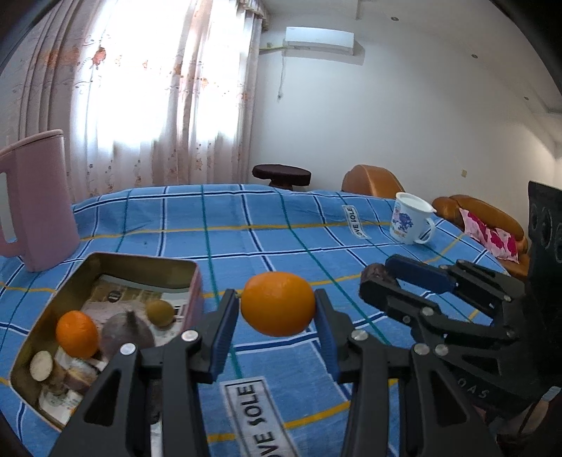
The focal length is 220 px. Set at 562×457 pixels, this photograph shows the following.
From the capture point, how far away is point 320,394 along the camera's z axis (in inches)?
5.50

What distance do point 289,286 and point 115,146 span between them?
1229mm

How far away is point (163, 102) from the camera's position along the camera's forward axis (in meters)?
0.99

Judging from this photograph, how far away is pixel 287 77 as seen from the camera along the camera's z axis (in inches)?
79.37

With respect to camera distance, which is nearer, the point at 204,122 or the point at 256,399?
the point at 256,399

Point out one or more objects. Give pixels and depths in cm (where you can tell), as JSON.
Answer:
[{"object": "small yellow-green fruit", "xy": [161, 313], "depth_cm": 17.3}, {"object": "pink kettle", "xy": [39, 200]}, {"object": "dark stool", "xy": [281, 174], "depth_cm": 201.6}, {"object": "open metal tin", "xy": [191, 278]}, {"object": "dark purple fruit", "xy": [128, 334], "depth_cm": 11.9}, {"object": "white printed mug", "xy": [411, 220], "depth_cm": 39.7}]

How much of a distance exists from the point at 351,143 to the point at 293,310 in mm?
2574

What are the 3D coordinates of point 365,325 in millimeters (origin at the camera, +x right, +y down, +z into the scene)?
(103, 96, 214)

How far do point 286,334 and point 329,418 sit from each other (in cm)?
9.7

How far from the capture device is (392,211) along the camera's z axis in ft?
1.67

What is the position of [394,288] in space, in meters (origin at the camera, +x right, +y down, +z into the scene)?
(0.072, 0.029, 0.113)

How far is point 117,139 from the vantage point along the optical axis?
80.8cm

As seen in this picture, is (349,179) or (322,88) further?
(322,88)

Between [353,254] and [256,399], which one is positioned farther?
[353,254]

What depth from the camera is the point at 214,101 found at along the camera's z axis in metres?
1.52

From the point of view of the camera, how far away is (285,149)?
2.42 meters

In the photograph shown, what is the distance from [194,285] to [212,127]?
6.059 feet

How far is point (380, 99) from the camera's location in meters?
1.89
